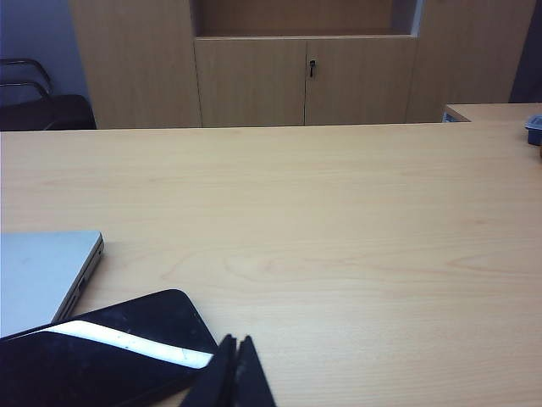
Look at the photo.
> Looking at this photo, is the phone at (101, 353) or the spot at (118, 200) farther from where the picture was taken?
spot at (118, 200)
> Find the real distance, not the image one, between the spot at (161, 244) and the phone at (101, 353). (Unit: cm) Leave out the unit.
15.1
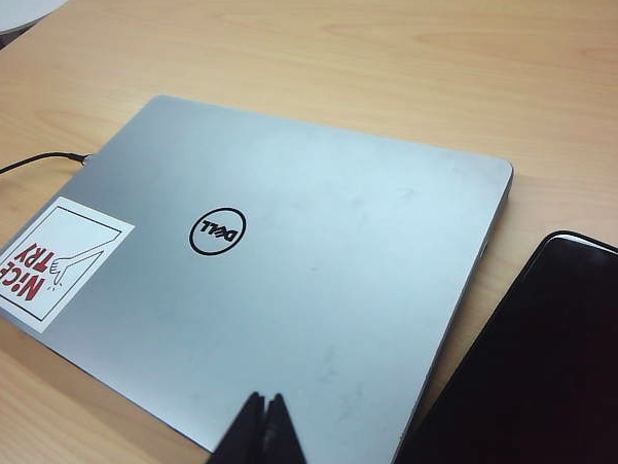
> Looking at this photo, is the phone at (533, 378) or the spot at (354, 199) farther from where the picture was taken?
spot at (354, 199)
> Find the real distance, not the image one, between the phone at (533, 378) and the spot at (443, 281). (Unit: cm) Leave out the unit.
6.3
